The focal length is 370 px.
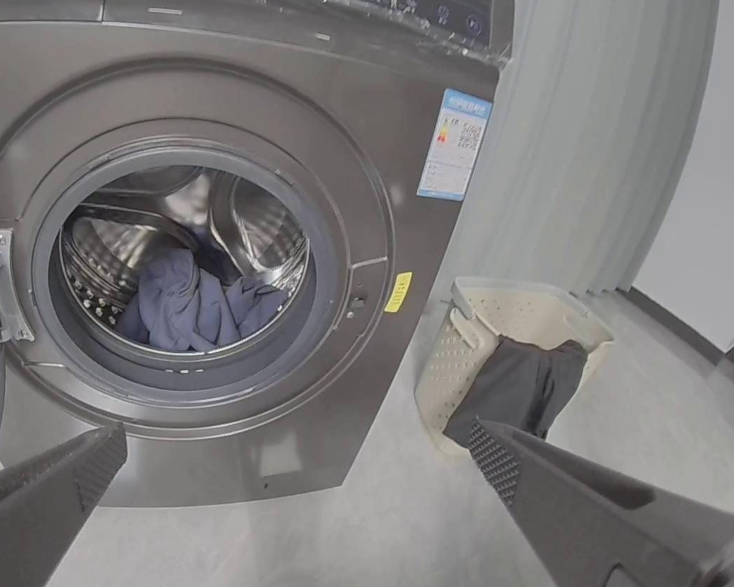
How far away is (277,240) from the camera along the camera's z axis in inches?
25.91

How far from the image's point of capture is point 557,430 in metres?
1.022

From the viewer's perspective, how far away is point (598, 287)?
1.896m

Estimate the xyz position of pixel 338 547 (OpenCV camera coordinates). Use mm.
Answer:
(-34, 461, 607)

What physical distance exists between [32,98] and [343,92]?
260 millimetres

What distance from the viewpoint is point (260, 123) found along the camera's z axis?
28.2cm

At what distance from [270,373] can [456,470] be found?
0.594 meters

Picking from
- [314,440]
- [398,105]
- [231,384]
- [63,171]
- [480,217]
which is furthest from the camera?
[480,217]

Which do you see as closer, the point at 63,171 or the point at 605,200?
the point at 63,171

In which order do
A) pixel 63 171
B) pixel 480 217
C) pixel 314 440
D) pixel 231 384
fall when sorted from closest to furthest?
1. pixel 63 171
2. pixel 231 384
3. pixel 314 440
4. pixel 480 217

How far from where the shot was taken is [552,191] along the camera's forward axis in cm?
133.8

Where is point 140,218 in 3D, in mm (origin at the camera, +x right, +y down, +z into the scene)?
(-382, -122, 539)

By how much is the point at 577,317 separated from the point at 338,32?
919 mm

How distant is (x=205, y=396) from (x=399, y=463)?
530mm

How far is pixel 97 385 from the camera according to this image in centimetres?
35.6

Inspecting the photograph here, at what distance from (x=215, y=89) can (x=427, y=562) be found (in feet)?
2.634

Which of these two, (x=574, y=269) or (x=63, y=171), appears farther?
(x=574, y=269)

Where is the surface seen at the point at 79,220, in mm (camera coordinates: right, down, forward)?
(-491, -117, 501)

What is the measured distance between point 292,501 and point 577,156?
145.1cm

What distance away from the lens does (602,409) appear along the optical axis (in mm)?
1159

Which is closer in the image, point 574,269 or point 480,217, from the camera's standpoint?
point 480,217

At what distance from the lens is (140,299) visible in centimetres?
51.8

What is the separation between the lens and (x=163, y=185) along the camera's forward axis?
1.700 feet
